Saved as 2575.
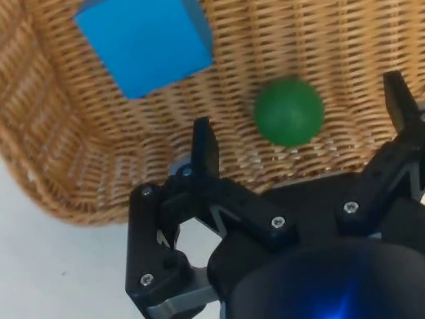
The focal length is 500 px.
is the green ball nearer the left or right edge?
Right
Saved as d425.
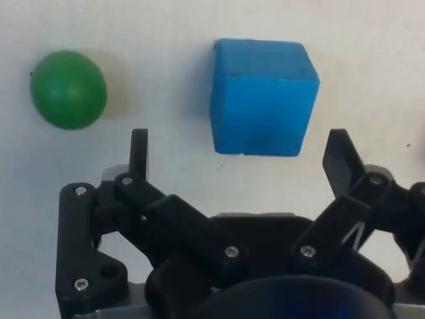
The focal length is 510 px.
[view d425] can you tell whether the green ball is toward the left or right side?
Left
